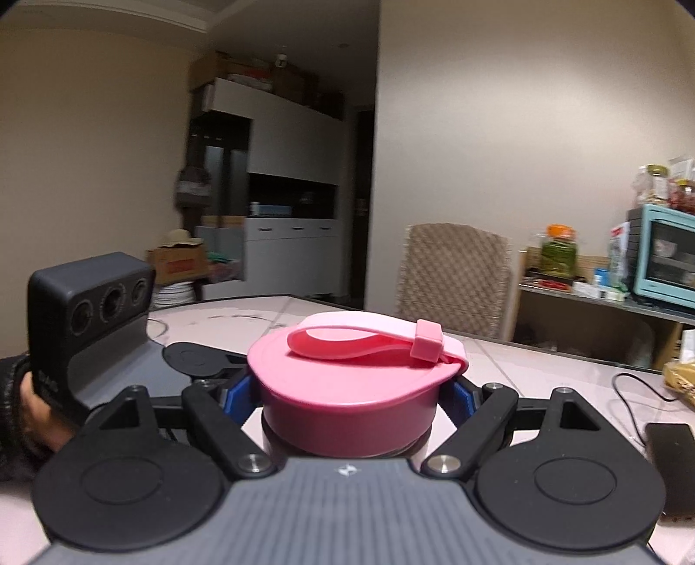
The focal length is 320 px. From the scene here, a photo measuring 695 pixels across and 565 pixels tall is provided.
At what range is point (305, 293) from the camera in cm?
296.8

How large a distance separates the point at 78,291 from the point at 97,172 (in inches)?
88.70

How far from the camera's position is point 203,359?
190mm

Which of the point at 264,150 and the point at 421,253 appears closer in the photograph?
the point at 421,253

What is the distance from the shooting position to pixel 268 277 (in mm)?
2574

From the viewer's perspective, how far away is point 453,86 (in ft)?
3.790

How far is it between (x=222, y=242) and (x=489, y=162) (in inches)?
80.62

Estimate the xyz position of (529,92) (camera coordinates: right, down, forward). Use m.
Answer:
(0.731, -0.816, 0.977)

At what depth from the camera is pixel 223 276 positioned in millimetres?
2247

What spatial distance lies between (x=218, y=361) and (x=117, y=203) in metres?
2.218

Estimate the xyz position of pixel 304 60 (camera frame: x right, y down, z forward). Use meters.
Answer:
(-0.370, -1.933, 2.158)

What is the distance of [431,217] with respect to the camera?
1336mm

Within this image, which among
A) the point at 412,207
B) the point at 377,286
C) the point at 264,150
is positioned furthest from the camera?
the point at 264,150

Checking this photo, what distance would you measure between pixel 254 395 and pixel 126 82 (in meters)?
2.548

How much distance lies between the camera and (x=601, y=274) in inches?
35.33

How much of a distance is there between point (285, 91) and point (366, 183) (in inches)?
48.08

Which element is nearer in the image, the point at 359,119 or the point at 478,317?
the point at 478,317

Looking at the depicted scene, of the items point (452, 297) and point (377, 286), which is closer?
point (452, 297)

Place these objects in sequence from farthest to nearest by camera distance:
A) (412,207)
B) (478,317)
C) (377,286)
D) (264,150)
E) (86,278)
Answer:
(264,150) → (377,286) → (412,207) → (478,317) → (86,278)

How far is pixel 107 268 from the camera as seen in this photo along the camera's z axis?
0.130m

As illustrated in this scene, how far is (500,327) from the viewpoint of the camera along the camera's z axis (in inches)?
44.93

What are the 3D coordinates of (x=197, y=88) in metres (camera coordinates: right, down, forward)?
(-1.141, -1.546, 1.884)

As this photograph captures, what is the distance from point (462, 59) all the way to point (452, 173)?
1.837 ft
